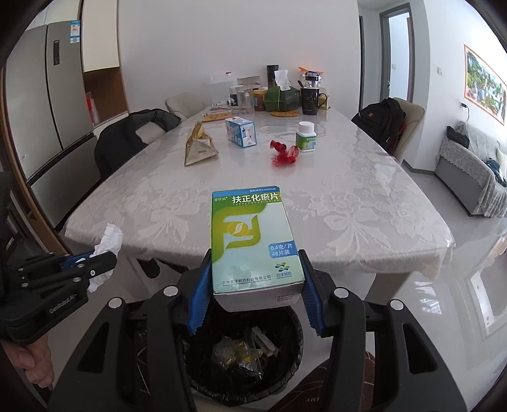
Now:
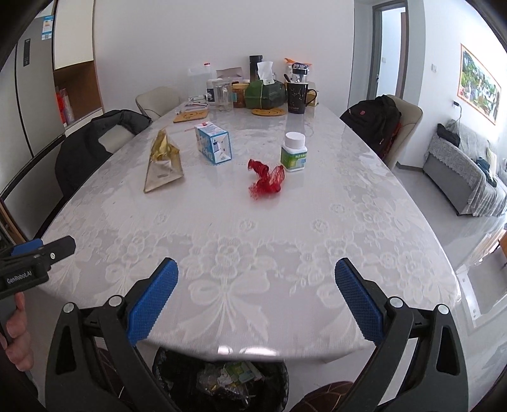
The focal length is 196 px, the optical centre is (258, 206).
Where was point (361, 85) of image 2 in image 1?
[373, 92]
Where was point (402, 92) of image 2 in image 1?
[411, 96]
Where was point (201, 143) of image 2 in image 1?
[231, 132]
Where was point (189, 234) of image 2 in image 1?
[225, 187]
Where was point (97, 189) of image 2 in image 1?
[137, 167]
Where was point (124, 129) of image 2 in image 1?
[156, 126]
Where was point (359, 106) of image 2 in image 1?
[368, 109]
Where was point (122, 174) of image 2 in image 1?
[161, 156]
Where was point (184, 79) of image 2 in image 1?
[207, 87]
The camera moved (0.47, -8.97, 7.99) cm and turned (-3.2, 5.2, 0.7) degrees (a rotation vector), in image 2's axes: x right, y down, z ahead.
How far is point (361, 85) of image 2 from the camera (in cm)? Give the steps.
Same point in image 1: (373, 92)
Lens distortion: too large to triangulate
Estimated depth ~ 231.3 cm
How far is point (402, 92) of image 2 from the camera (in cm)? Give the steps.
Same point in image 1: (411, 96)
Lens distortion: too large to triangulate
Estimated depth ~ 152.6 cm
